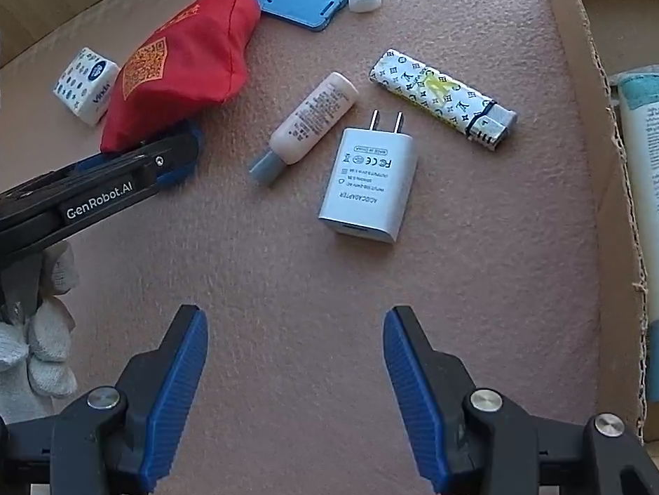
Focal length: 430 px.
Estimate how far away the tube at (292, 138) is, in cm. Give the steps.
Real span ≈ 7.3 cm
Opposite edges: (253, 179), (349, 81)
Span in the image = √((349 - 253)² + (179 - 81)²) = 137 px
Distance = focal length · real span / span in the image = 430 · 7.3 / 137 = 22.9 cm
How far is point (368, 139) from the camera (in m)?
0.198
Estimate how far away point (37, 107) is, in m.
0.419
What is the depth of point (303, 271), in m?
0.213
